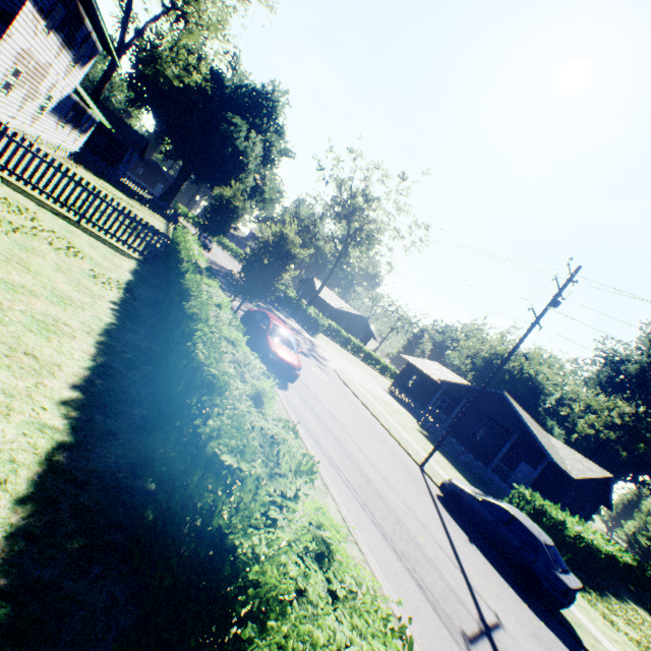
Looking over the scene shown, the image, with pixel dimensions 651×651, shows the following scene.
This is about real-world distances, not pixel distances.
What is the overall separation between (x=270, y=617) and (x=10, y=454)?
341 centimetres

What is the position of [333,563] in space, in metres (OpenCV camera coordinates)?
(0.06, 1.92, 2.64)

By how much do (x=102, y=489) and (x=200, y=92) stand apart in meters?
54.7

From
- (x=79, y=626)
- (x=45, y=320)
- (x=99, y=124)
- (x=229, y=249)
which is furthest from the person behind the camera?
(x=229, y=249)

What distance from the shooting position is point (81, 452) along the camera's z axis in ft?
13.4

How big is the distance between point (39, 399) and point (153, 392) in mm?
2003

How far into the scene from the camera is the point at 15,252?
7480mm

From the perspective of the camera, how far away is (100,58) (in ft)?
237

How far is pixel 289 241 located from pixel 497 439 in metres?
27.4

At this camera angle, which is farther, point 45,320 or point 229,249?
point 229,249

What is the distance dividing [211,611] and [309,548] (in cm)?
75

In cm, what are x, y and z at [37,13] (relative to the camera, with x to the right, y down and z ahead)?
(-1256, -1358, 1418)

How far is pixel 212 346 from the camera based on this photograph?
5359 millimetres

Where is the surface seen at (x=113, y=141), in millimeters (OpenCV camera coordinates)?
(-23802, -20606, 36531)

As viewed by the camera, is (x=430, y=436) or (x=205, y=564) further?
(x=430, y=436)

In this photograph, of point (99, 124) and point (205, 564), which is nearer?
point (205, 564)

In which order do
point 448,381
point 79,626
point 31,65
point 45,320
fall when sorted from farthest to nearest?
1. point 448,381
2. point 31,65
3. point 45,320
4. point 79,626

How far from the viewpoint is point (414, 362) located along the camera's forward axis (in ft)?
132

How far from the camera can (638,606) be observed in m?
22.7

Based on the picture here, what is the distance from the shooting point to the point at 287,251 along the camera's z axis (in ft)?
48.9

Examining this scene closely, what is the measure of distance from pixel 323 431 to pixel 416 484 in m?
4.80

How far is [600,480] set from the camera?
2809 centimetres

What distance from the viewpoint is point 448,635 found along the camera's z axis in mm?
5785
